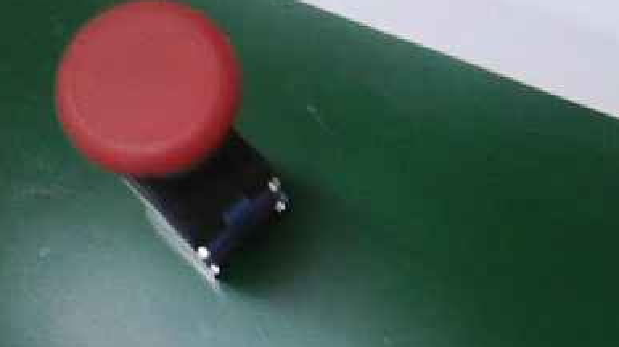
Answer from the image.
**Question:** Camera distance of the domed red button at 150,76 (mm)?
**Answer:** 149 mm, roughly.

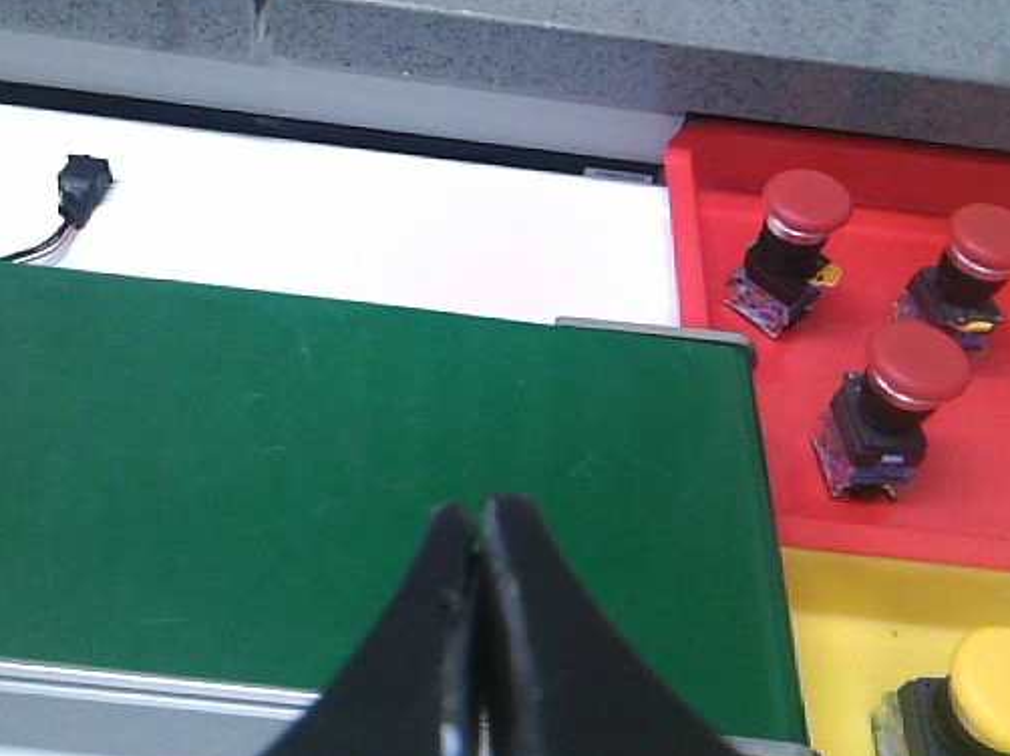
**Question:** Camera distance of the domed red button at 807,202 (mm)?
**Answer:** 428 mm, roughly.

